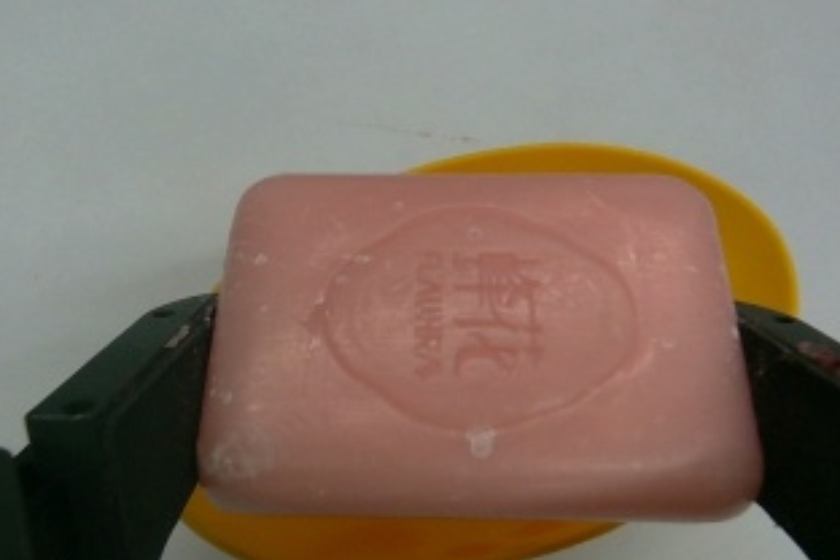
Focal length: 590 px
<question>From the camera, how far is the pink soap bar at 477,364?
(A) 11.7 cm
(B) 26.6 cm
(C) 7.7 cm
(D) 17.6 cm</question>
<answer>(C)</answer>
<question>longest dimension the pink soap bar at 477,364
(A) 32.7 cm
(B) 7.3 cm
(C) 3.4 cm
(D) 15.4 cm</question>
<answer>(B)</answer>
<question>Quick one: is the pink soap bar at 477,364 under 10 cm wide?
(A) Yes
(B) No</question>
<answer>(A)</answer>
